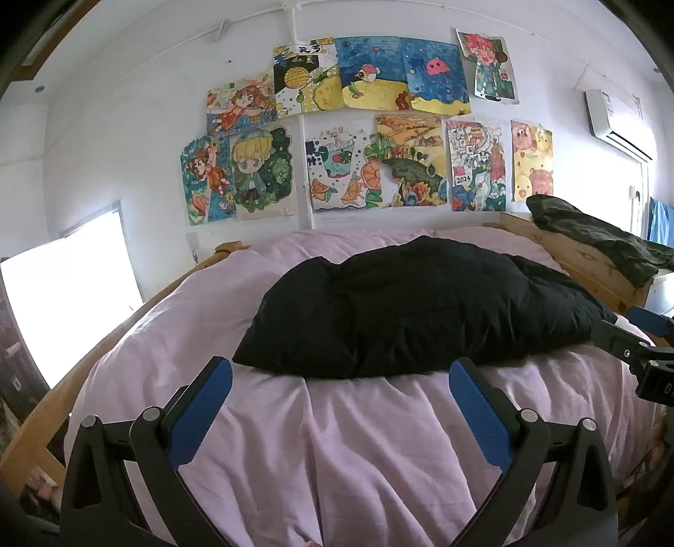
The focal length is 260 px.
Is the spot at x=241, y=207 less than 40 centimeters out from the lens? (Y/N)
N
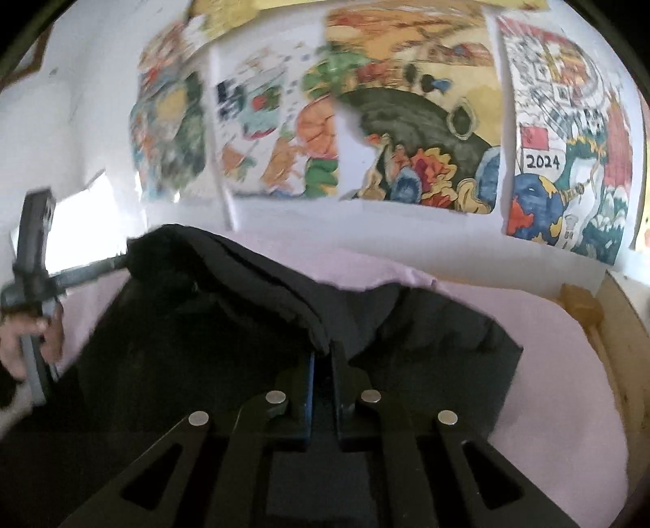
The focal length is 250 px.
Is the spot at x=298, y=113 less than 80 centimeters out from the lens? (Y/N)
Y
